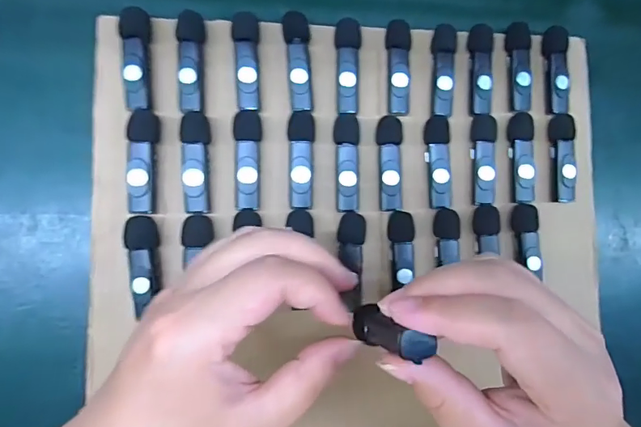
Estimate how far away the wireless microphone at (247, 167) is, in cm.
30.2
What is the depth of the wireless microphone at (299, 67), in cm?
30.9
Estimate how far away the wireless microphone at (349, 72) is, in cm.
31.3
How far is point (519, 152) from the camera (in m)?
0.322
